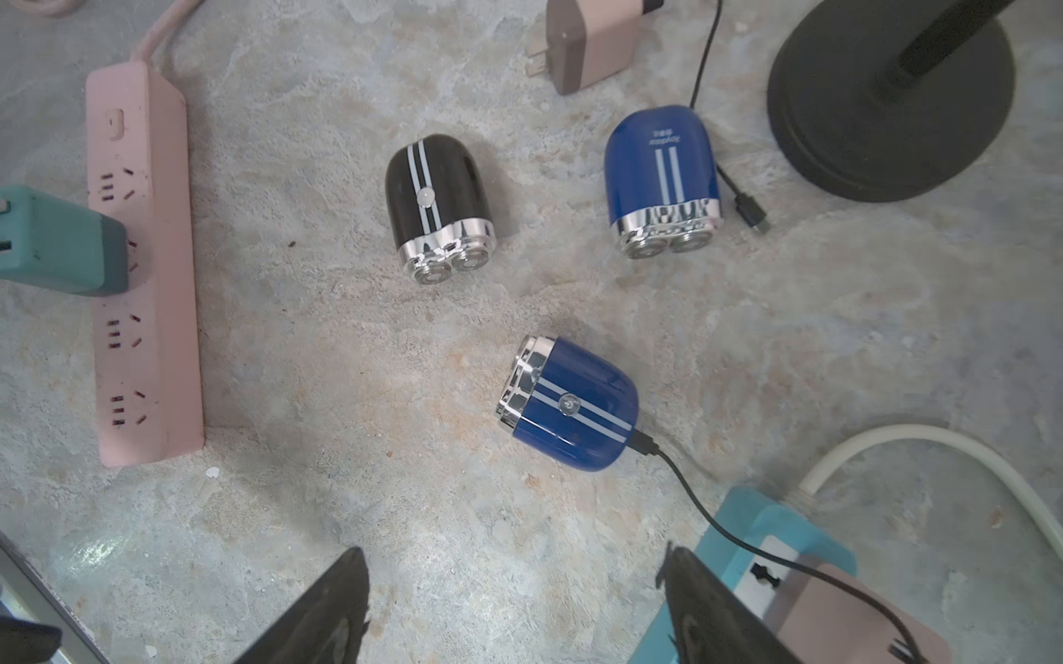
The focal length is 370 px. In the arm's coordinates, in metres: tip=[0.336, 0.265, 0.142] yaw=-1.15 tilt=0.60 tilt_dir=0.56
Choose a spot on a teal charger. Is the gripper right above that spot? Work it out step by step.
Teal charger: at (75, 259)
Spot straight below the gripper: (537, 474)
Offset right in the picture ≈ -0.241 m
Offset up in the picture ≈ 0.108 m
Picture right, in the arm's axes = (cos(yaw), sin(yaw)) = (cos(-1.15), sin(-1.15)) = (0.408, -0.913)
Picture up, in the arm's axes = (-sin(yaw), cos(yaw)) = (0.913, 0.408)
Move = offset right * picture right + offset up * picture up = -0.241 * (0.408, -0.913) + 0.108 * (0.913, 0.408) = (0.000, 0.264) m
New position = tip + move = (0.336, 0.265) + (0.000, 0.264) = (0.336, 0.529) m
Length of the move = sqrt(0.000^2 + 0.264^2) = 0.264 m
Lined up (within 0.02 m)? 0.264 >= 0.02, so no
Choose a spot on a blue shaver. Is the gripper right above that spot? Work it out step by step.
Blue shaver: at (566, 409)
Spot straight below the gripper: (537, 474)
Offset right in the picture ≈ 0.016 m
Offset up in the picture ≈ 0.036 m
Picture right, in the arm's axes = (cos(yaw), sin(yaw)) = (cos(-1.15), sin(-1.15)) = (0.408, -0.913)
Picture up, in the arm's axes = (-sin(yaw), cos(yaw)) = (0.913, 0.408)
Move = offset right * picture right + offset up * picture up = 0.016 * (0.408, -0.913) + 0.036 * (0.913, 0.408) = (0.039, 0.000) m
New position = tip + move = (0.336, 0.265) + (0.039, 0.000) = (0.375, 0.265) m
Length of the move = sqrt(0.039^2 + 0.000^2) = 0.039 m
Lined up (within 0.02 m)? 0.039 >= 0.02, so no
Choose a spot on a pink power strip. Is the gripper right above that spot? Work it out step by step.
Pink power strip: at (145, 335)
Spot straight below the gripper: (537, 474)
Offset right in the picture ≈ -0.229 m
Offset up in the picture ≈ 0.074 m
Picture right, in the arm's axes = (cos(yaw), sin(yaw)) = (cos(-1.15), sin(-1.15)) = (0.408, -0.913)
Picture up, in the arm's axes = (-sin(yaw), cos(yaw)) = (0.913, 0.408)
Move = offset right * picture right + offset up * picture up = -0.229 * (0.408, -0.913) + 0.074 * (0.913, 0.408) = (-0.026, 0.239) m
New position = tip + move = (0.336, 0.265) + (-0.026, 0.239) = (0.310, 0.504) m
Length of the move = sqrt((-0.026)^2 + 0.239^2) = 0.240 m
Lined up (within 0.02 m)? 0.240 >= 0.02, so no
